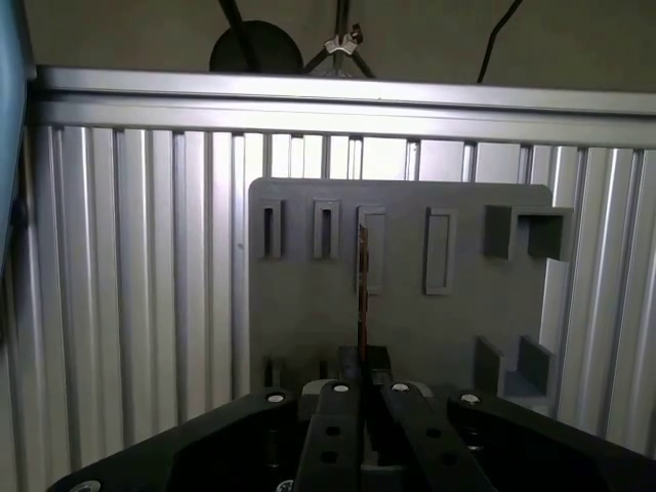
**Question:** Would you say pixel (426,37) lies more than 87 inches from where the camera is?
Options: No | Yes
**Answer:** No

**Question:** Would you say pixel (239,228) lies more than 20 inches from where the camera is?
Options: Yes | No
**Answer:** No

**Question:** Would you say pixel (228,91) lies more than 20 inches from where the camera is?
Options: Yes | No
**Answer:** No

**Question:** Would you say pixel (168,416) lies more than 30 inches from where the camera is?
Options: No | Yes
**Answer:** No

